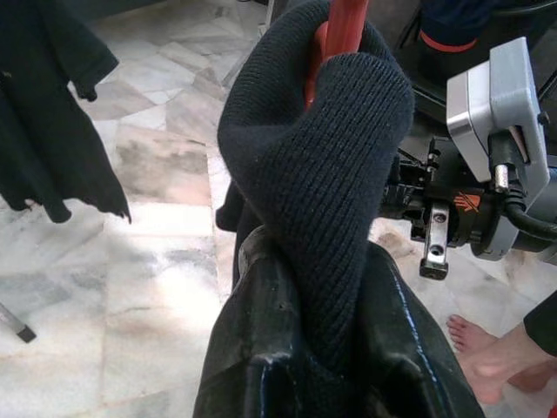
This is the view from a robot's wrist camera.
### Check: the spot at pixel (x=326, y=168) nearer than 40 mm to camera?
no

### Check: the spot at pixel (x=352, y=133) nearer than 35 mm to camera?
no

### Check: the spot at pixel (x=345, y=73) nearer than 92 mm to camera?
yes

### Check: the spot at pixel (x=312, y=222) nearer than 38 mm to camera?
no

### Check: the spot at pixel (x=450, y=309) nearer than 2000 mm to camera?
yes

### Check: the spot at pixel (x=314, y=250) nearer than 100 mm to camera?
yes

